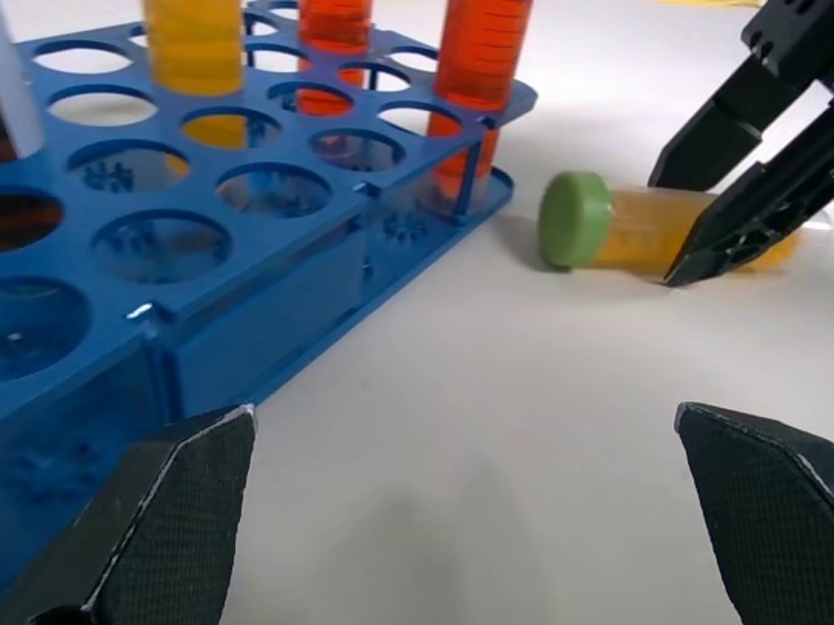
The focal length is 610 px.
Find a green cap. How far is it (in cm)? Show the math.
Position in the image: (576, 207)
Edge pixels: (575, 173), (575, 267)
Size in pixels = 267 - 173 = 94 px
Physical size ≈ 3.3 cm
Distance from the camera = focal length × physical size / size in pixels = 610 × 3.3 / 94 = 21.4 cm
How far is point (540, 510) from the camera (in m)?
0.151
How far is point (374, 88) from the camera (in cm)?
23.9
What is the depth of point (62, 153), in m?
0.149
